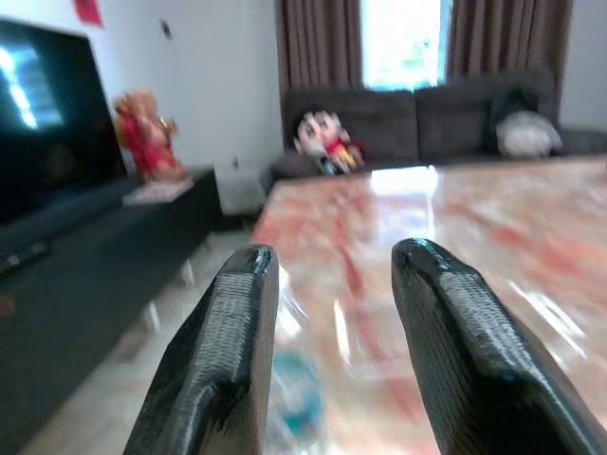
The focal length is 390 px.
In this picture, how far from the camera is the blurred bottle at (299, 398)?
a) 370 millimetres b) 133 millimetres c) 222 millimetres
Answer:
c) 222 millimetres
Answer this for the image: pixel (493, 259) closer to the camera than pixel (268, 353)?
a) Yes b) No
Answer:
b) No
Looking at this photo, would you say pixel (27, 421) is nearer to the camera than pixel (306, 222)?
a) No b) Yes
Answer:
a) No
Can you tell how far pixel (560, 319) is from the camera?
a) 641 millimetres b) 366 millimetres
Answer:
b) 366 millimetres
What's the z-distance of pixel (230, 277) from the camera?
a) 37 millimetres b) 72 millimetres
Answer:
b) 72 millimetres
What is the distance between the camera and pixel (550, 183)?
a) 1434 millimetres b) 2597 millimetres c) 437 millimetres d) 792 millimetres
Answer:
d) 792 millimetres
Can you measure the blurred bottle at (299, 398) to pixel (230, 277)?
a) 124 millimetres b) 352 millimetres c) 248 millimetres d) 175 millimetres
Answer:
d) 175 millimetres
